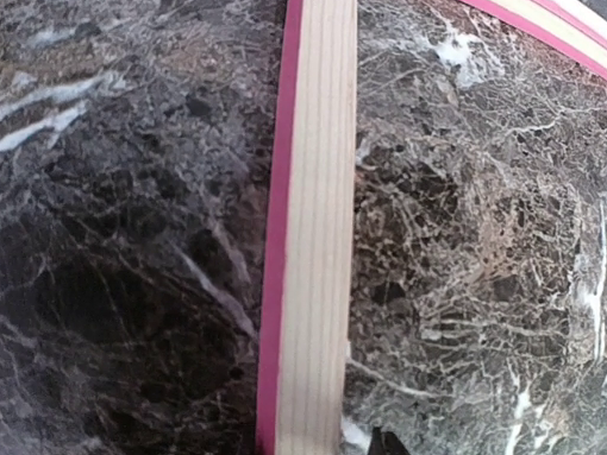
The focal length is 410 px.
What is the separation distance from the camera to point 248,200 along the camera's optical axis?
103 millimetres

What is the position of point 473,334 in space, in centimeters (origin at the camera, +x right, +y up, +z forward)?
(5.4, -3.4, 12.0)

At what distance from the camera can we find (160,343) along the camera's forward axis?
0.303ft

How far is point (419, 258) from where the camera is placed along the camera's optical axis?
0.117 meters

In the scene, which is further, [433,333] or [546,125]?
[546,125]

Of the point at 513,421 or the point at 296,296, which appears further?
the point at 513,421

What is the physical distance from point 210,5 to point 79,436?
124mm

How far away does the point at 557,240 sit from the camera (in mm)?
137

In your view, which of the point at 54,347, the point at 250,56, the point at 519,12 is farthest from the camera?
the point at 519,12

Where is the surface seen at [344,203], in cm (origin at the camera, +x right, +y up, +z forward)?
(0.9, 0.5, 9.1)

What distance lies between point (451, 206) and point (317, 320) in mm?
63

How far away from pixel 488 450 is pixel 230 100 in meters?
0.140

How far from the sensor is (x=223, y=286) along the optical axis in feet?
0.324

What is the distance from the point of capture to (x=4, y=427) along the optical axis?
7.6 centimetres

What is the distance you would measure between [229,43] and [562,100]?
0.468 feet

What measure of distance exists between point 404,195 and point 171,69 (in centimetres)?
7.5

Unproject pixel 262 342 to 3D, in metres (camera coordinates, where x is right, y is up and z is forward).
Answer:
(-0.010, -0.027, 0.094)

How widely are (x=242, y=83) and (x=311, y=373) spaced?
7.7cm

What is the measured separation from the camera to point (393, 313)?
0.112 meters

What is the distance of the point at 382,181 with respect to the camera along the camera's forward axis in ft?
0.380

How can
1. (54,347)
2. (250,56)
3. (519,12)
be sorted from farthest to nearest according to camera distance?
(519,12), (250,56), (54,347)

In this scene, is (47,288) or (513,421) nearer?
(47,288)

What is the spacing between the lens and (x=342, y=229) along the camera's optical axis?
0.090 m
